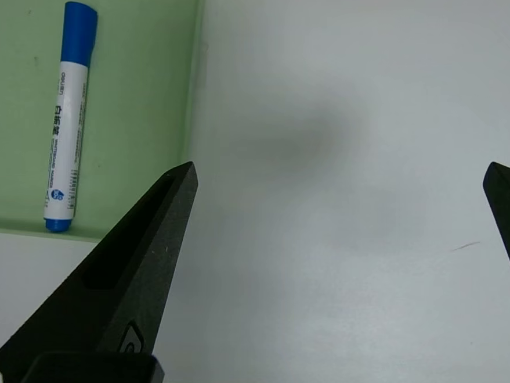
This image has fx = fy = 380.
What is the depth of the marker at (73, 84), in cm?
24.4
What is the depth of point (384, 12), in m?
0.28
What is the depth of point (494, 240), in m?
0.27
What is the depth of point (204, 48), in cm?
26.4
